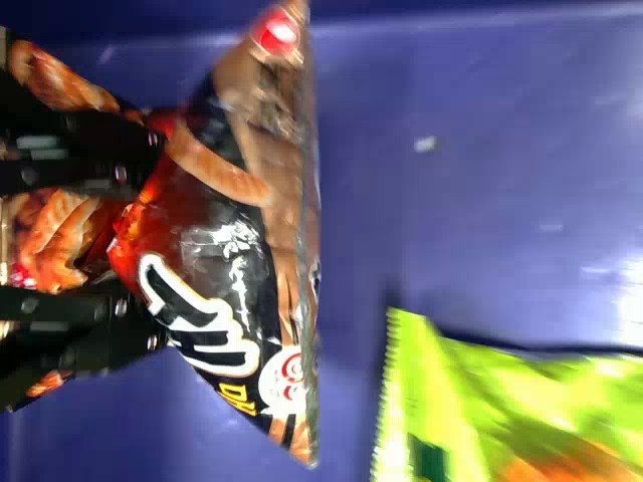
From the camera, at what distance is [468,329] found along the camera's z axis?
0.669 ft

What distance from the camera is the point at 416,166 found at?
0.680 ft

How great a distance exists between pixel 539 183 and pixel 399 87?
0.283ft

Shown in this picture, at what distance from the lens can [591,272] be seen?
0.194 meters

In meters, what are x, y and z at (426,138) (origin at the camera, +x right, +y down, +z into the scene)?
(0.052, -0.053, 0.206)

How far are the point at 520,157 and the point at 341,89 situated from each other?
9.9 cm

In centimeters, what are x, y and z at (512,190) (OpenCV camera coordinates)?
(9.5, -2.5, 20.0)

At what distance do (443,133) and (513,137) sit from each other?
3.5 cm

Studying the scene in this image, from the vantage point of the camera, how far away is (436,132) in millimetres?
205

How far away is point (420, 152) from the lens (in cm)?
20.7

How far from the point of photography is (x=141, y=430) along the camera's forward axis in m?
0.235

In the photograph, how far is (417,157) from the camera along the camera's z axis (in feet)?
0.679

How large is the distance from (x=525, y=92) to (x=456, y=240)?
8.2 cm

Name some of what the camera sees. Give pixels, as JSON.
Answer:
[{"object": "snack bag", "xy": [236, 276]}]

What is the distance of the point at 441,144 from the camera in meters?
0.205
